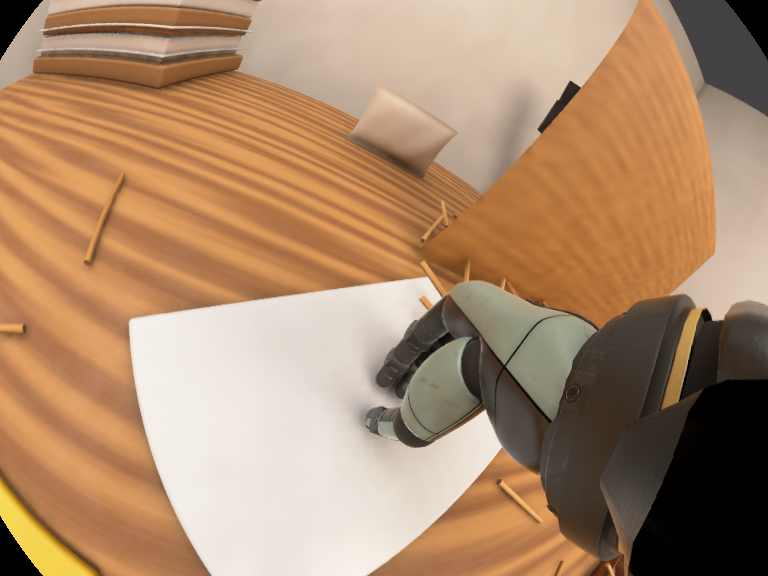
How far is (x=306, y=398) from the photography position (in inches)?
6.03

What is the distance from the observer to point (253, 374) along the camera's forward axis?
144mm

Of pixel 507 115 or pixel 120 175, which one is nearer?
pixel 120 175

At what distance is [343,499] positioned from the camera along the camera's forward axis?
4.83 inches

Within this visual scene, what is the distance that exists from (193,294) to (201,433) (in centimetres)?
10.1

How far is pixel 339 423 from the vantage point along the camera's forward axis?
0.505 feet

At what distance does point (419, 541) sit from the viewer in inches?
5.14

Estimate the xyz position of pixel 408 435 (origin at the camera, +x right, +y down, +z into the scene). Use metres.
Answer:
(0.010, 0.062, 0.102)

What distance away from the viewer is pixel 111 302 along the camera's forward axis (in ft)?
0.39

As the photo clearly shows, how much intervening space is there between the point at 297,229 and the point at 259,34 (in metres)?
1.21

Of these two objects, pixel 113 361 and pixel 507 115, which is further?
pixel 507 115

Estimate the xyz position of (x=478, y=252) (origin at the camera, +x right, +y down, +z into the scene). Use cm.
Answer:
(12.4, -4.7, 33.6)

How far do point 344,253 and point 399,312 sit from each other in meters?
0.09

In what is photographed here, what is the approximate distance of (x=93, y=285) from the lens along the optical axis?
11.2 cm

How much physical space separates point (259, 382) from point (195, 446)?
5.6 centimetres

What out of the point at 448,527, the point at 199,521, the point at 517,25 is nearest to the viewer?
the point at 199,521

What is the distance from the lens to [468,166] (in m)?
1.23

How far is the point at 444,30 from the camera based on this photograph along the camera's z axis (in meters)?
0.74

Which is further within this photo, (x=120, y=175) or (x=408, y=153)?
(x=408, y=153)

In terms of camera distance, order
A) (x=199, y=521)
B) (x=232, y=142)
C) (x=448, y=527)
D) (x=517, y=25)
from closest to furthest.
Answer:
(x=199, y=521), (x=448, y=527), (x=232, y=142), (x=517, y=25)

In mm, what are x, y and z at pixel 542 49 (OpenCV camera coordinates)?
(724, -1090, 727)

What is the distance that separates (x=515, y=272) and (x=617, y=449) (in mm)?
374

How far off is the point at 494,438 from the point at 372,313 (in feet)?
0.54
